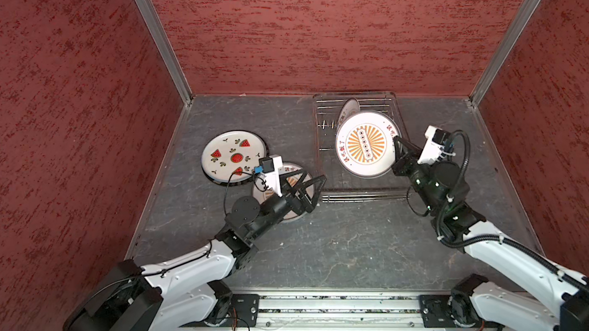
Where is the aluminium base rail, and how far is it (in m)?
(278, 312), 0.765 m
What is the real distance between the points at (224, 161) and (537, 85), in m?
1.026
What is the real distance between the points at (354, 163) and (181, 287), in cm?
48.7
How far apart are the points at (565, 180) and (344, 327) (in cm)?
70.4
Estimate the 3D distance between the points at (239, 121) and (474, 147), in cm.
88.4
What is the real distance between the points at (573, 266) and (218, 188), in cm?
101.4
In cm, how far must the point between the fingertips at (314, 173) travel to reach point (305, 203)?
10.3
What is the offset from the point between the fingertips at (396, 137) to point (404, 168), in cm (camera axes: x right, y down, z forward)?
0.0, 6.9, -7.8
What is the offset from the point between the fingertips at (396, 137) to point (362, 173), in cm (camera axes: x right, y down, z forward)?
-8.6, 9.6, 1.5
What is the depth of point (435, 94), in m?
1.290
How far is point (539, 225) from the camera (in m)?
0.929
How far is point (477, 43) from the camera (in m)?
1.096
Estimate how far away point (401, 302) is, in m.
0.780
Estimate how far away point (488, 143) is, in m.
1.167
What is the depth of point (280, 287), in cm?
79.4
